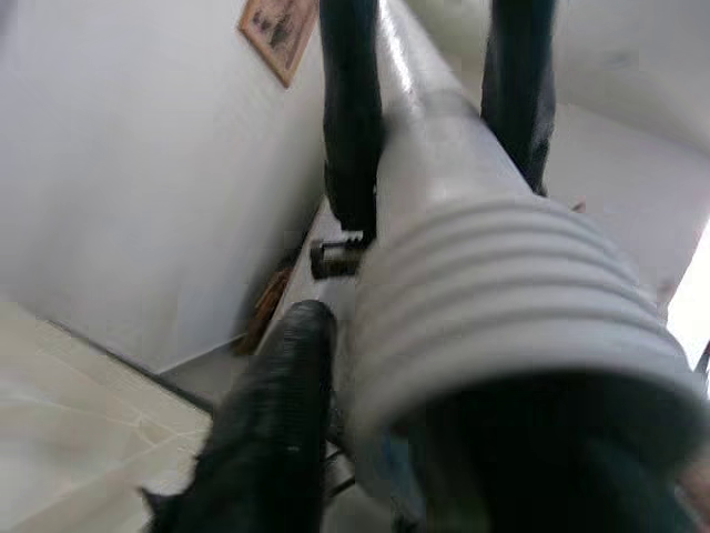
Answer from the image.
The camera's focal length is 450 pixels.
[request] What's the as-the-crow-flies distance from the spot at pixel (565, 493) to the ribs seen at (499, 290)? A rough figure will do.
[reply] They're about 27 mm apart.
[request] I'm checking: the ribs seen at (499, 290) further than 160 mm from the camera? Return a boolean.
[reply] false
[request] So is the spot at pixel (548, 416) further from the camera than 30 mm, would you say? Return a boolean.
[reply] true
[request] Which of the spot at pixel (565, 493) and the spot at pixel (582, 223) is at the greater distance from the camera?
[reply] The spot at pixel (582, 223), it's more distant.
